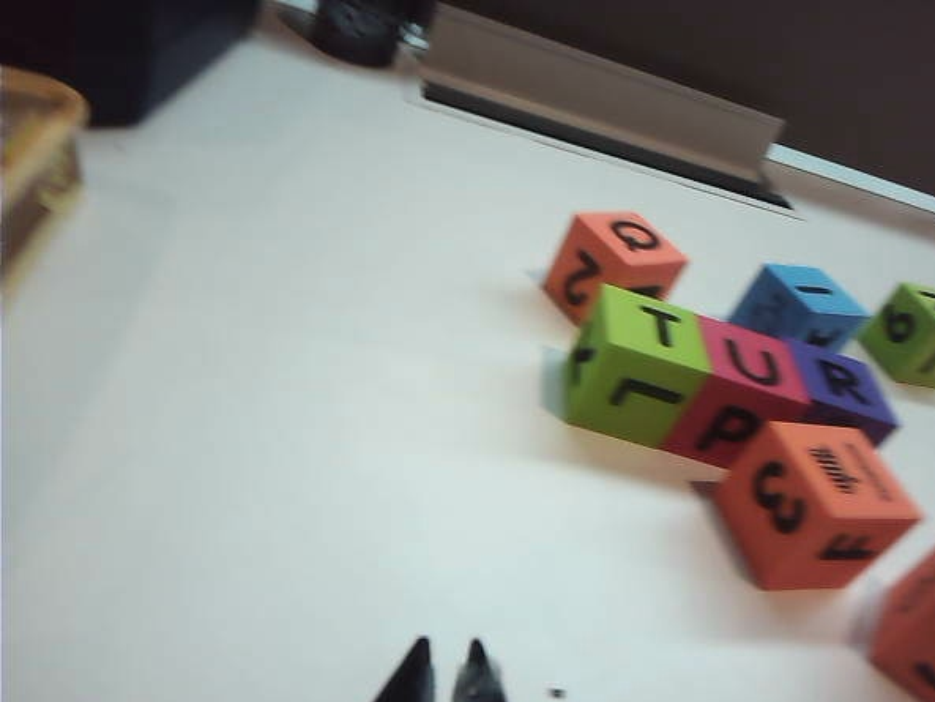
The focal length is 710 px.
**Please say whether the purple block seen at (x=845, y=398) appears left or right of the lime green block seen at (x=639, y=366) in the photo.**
right

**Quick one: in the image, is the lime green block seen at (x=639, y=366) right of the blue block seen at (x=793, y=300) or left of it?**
left

